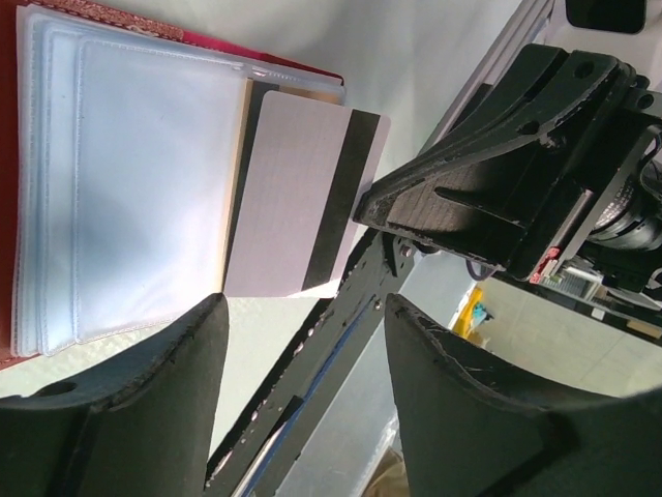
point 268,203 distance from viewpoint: 172 mm.
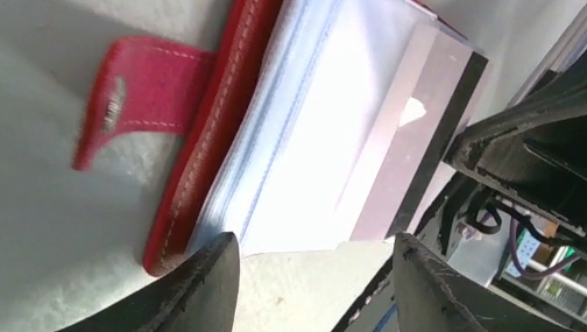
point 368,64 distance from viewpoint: 159 mm.
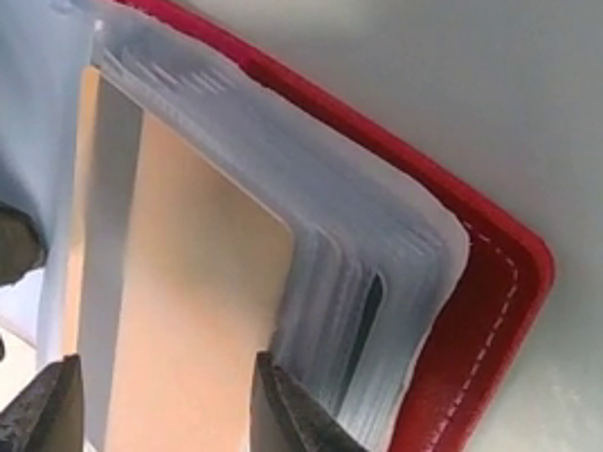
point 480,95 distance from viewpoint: 133 mm.
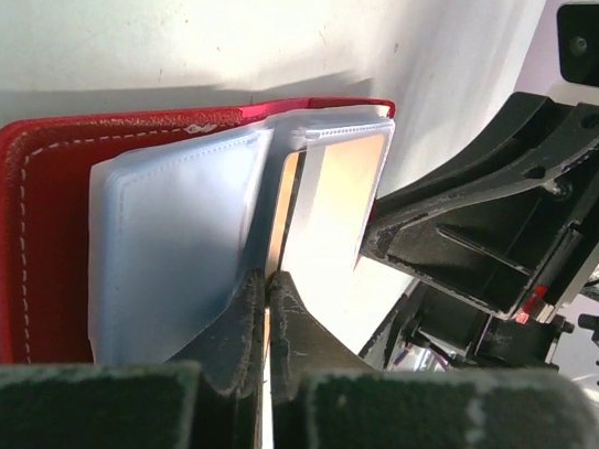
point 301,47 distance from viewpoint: 138 mm.
